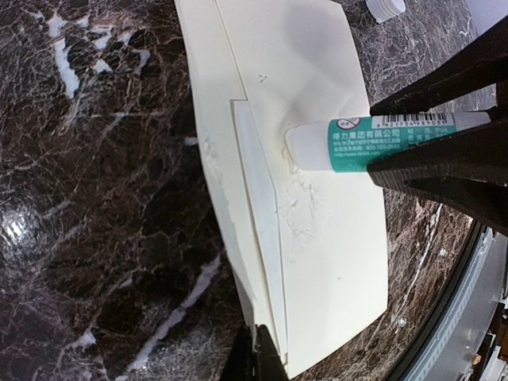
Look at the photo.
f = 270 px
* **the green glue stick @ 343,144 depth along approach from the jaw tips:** 4 centimeters
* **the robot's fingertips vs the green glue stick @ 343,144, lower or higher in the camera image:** lower
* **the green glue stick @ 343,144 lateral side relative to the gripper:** right
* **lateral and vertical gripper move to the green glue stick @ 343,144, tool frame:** 3 centimeters right, then 6 centimeters up
